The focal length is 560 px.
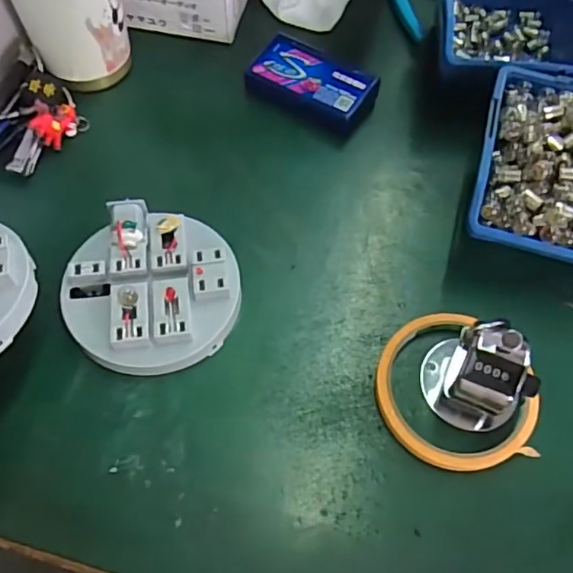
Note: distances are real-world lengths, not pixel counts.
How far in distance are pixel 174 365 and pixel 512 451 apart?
0.627 feet

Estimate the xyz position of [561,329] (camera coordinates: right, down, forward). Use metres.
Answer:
(0.171, 0.027, 0.346)

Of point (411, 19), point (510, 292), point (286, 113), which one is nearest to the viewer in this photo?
point (510, 292)

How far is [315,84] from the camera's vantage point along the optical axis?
0.410 metres

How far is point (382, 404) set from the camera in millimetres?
311

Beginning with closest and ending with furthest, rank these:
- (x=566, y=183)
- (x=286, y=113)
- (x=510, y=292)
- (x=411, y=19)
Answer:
(x=566, y=183)
(x=510, y=292)
(x=286, y=113)
(x=411, y=19)

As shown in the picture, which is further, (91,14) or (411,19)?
(411,19)

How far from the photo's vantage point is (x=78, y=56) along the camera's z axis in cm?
40.5

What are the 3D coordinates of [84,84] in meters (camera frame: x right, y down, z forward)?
(-0.156, -0.155, 0.428)

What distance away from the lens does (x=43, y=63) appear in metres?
0.403

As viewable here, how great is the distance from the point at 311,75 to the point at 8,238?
24.3cm

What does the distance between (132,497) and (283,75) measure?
0.999 feet

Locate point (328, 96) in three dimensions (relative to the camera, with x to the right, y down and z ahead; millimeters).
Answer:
(31, -139, 406)

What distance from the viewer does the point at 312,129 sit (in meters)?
0.415

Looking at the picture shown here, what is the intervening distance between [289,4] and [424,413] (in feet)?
1.139

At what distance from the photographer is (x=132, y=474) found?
0.970 feet

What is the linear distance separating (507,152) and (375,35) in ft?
0.639

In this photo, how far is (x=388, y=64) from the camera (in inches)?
18.27

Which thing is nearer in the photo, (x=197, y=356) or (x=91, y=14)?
(x=197, y=356)

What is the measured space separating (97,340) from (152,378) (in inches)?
1.46

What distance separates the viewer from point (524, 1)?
0.454m

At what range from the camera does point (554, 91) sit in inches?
13.91
